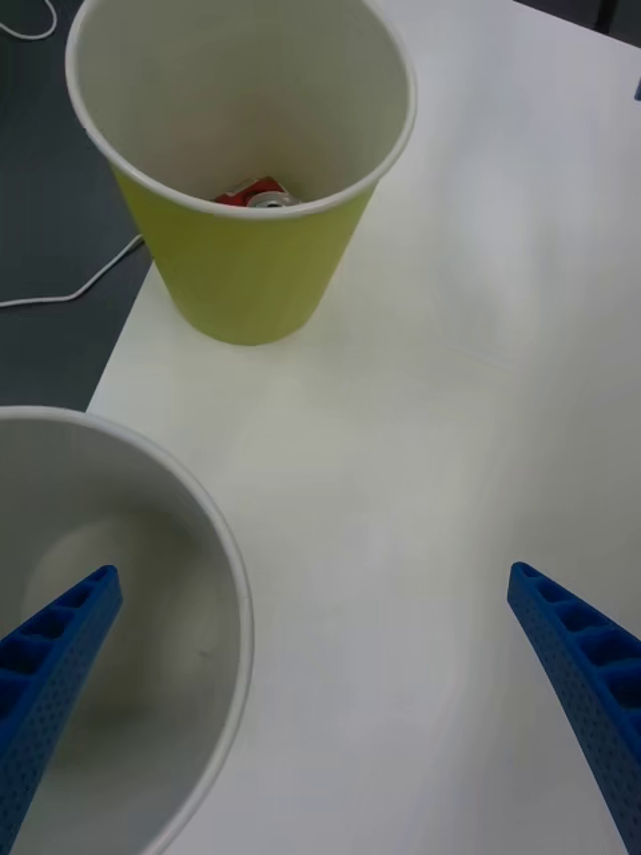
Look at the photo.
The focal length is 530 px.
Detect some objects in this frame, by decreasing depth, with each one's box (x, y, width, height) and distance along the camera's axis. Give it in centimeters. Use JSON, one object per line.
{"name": "white cable", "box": [0, 235, 143, 75], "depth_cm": 137.6}
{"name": "red soda can", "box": [214, 176, 85, 32], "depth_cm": 47.9}
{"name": "yellow-green bucket", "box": [67, 0, 348, 345], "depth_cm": 41.3}

